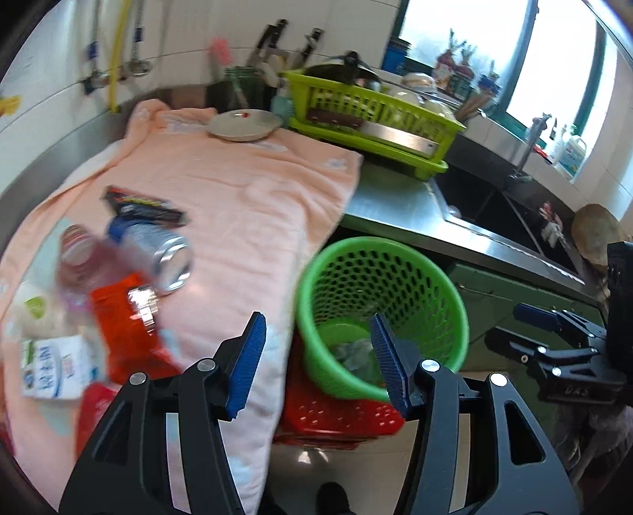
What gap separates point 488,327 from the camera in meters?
0.61

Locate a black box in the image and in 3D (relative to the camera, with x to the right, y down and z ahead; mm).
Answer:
(144,206), at (-192, -55, 217)

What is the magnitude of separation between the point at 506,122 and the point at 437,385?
1117 millimetres

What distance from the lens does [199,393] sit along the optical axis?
0.06 m

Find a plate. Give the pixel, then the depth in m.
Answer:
(245, 125), 0.532 m

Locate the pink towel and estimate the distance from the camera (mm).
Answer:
(245, 206), 343 mm

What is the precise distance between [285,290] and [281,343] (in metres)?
0.06

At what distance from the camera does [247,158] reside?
17.27 inches

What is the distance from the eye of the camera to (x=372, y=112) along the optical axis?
45.3 centimetres

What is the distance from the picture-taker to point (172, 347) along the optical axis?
7.61 inches

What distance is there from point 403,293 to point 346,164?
0.917 ft

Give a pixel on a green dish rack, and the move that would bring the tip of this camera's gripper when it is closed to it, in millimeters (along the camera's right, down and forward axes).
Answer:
(371, 115), offset (117, -342, 331)

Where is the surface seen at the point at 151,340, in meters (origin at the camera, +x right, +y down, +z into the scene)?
(-0.143, 0.072, 0.164)

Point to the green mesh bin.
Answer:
(419, 277)

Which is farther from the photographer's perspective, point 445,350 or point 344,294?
point 344,294

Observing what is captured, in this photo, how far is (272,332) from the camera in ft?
0.78

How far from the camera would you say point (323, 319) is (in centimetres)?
51.6

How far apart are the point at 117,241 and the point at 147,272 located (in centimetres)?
5.8

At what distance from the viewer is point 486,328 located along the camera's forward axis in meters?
0.62

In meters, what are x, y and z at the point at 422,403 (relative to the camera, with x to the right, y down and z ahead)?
(0.033, 0.047, 0.062)

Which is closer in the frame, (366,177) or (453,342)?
(453,342)

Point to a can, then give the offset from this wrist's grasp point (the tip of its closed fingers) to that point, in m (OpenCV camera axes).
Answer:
(170,258), offset (-0.139, -0.033, 0.070)

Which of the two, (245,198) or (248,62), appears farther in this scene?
(248,62)
